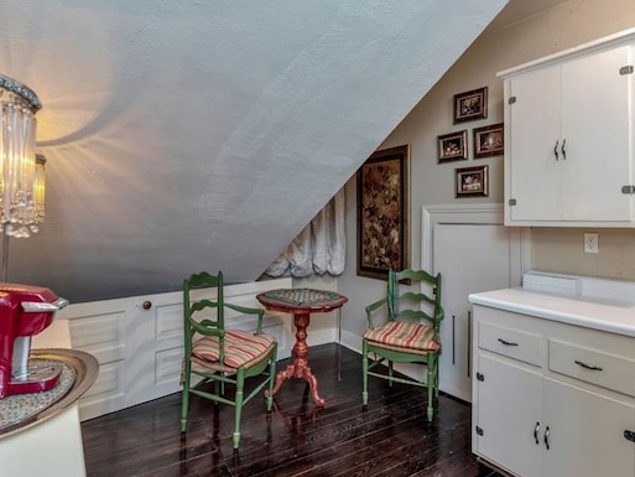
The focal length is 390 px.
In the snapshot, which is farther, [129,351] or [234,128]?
[129,351]

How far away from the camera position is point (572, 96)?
1.92 meters

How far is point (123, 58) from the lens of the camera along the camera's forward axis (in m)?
1.36

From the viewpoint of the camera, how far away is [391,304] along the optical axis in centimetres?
313

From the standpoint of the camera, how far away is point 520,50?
2.47 meters

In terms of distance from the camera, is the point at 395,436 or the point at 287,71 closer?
the point at 287,71

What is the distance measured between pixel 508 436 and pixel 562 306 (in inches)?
27.8

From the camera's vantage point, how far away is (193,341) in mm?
2875

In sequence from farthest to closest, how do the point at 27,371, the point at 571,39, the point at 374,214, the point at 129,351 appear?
the point at 374,214 → the point at 129,351 → the point at 571,39 → the point at 27,371

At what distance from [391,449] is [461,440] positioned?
0.44 meters

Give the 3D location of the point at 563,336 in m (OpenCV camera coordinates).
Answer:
(1.10, 0.44, 1.71)

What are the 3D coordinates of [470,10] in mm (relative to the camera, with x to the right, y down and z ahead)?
(674, -998, 1685)

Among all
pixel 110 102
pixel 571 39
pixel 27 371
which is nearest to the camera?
pixel 27 371

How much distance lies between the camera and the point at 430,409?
2.53m

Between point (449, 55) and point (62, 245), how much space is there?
7.59 feet

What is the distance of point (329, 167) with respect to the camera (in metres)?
2.33

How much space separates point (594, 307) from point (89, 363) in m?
2.09

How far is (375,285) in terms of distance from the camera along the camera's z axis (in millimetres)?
3730

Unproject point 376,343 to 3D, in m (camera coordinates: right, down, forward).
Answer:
(0.43, 0.75, 2.78)

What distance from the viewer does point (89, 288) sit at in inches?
111

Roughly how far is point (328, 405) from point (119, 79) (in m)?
2.36

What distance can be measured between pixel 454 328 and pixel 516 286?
2.02 ft
